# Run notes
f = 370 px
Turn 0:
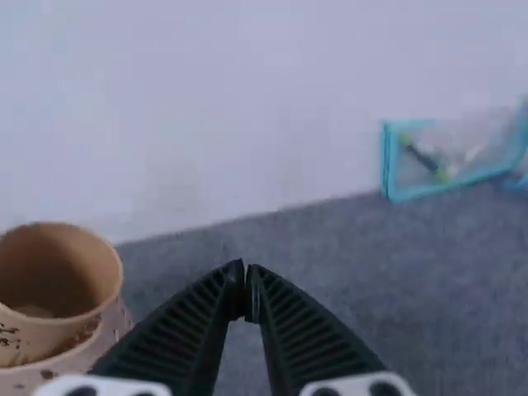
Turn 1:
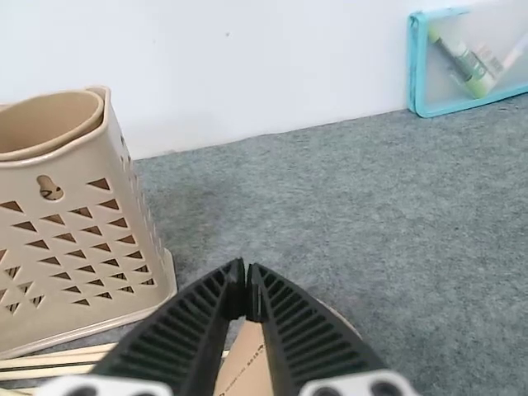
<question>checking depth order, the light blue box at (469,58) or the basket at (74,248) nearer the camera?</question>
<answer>Looks like the basket.</answer>
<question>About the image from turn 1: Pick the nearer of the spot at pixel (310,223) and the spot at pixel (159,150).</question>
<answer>That's the spot at pixel (310,223).</answer>
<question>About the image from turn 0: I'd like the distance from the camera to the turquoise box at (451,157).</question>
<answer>Its depth is about 54.8 cm.</answer>
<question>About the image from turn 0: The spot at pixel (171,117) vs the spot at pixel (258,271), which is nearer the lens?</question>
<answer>Should be the spot at pixel (258,271).</answer>
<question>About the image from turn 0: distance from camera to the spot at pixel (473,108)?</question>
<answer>I'd estimate 51.7 cm.</answer>
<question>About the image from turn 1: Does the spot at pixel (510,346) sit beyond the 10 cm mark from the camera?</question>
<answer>Yes</answer>
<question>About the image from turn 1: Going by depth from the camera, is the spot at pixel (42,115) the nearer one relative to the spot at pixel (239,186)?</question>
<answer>Yes</answer>
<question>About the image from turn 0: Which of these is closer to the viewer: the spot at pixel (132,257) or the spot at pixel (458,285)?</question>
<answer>The spot at pixel (458,285) is closer to the camera.</answer>
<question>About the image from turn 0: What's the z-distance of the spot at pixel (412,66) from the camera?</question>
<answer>46.1 cm.</answer>
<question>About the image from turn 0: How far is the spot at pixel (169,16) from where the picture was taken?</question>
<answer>Maybe 36.4 cm.</answer>
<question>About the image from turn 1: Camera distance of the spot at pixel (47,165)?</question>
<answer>Around 20.5 cm.</answer>
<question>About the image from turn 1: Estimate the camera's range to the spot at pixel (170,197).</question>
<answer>I'd estimate 41.9 cm.</answer>
